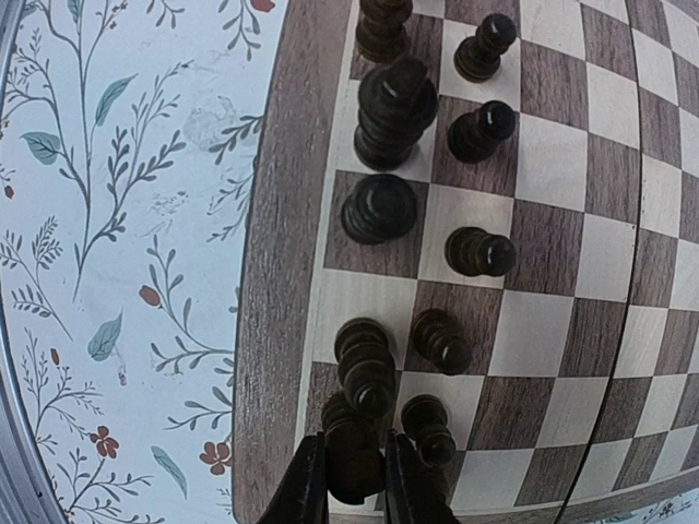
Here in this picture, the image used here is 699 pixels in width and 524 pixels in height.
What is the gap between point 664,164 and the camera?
0.115m

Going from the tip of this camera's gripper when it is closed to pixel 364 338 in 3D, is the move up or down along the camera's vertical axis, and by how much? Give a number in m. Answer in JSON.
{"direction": "up", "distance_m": 0.030}

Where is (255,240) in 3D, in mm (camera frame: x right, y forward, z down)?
(-30, 114, -6)

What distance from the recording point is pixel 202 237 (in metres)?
0.137

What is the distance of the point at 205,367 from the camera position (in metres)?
0.141

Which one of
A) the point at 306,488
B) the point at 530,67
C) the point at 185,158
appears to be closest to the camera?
the point at 306,488

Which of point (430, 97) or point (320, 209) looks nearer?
point (430, 97)

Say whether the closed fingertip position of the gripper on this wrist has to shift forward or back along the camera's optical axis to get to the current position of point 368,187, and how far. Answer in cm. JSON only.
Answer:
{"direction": "back", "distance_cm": 2.6}

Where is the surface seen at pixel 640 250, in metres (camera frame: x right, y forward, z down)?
(0.114, 0.117, -0.004)

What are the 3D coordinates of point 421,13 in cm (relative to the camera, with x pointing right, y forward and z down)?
(2.4, 10.9, -8.6)

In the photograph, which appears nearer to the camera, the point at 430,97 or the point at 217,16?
the point at 430,97

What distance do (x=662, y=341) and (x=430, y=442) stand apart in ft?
0.384

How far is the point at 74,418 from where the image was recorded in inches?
5.54

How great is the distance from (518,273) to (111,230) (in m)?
0.159

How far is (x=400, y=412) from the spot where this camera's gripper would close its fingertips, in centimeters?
2.9

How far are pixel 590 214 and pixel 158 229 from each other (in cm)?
16.5

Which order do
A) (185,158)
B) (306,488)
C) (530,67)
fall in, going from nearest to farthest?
1. (306,488)
2. (530,67)
3. (185,158)

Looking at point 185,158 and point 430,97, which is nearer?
point 430,97

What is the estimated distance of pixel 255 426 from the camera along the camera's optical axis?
11.8 cm

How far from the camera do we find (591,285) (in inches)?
4.61

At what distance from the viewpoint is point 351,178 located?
113 mm

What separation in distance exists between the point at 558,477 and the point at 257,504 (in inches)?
4.91

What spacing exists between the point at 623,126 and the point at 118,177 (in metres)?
0.207

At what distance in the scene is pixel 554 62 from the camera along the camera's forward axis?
0.111 meters

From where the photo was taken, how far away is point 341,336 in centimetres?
10.9

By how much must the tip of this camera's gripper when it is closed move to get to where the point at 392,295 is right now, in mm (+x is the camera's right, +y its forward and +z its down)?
(12, 22, -41)

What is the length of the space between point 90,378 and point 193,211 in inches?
3.81
